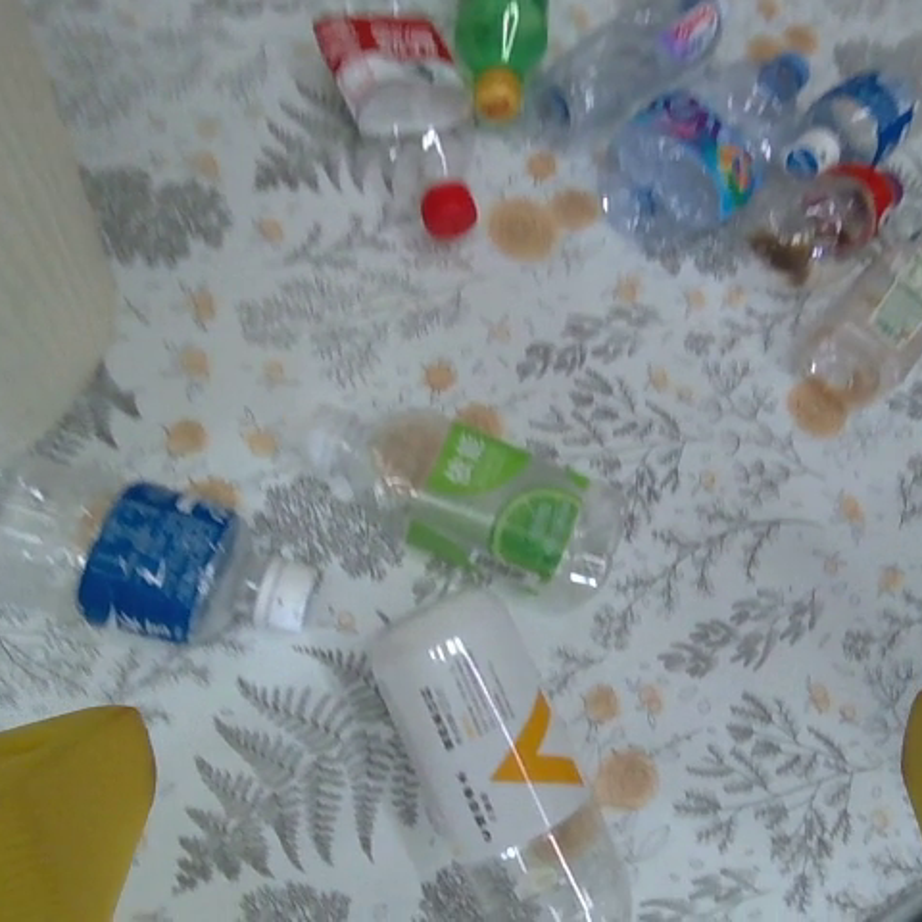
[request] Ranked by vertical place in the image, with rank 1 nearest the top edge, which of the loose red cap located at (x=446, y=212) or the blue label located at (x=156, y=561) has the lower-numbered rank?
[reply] the loose red cap
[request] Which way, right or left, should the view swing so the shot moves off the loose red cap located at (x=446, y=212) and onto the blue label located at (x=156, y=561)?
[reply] left
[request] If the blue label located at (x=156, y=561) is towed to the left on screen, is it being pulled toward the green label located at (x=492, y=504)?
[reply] no
